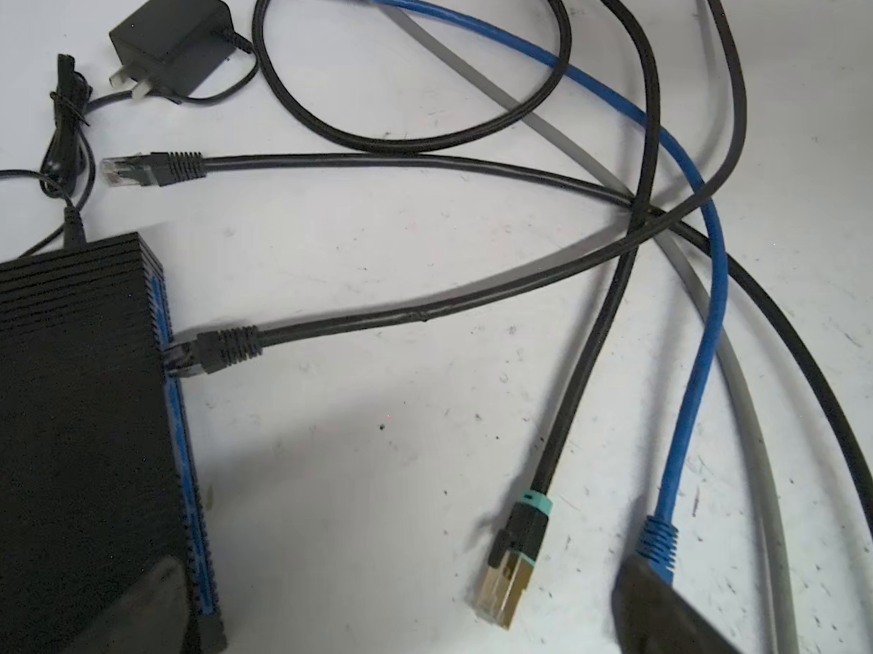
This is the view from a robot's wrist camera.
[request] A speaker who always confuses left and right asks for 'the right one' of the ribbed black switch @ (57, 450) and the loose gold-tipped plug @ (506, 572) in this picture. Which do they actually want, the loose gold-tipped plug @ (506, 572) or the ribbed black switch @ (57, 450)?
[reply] the ribbed black switch
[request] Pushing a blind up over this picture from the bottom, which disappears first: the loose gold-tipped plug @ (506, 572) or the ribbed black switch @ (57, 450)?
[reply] the loose gold-tipped plug
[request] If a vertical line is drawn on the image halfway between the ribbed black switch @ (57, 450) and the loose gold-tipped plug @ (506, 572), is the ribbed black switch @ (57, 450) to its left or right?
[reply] left
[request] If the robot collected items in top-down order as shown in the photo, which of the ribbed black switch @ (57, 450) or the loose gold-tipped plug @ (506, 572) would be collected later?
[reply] the loose gold-tipped plug
